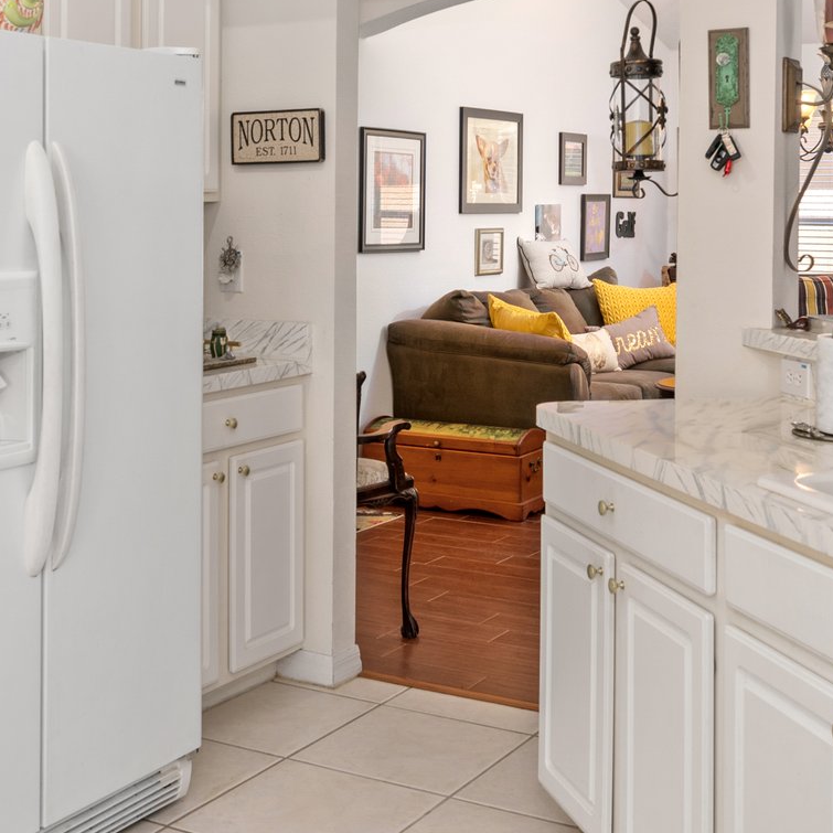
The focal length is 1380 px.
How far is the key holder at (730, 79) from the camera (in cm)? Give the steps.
Edges: (728, 27), (728, 130)
Actual size ≈ 24.3 cm
Size in pixels = 130 − 27 = 103 px
Distance = focal length × actual size / size in pixels = 1380 × 24.3 / 103 = 325.6 cm
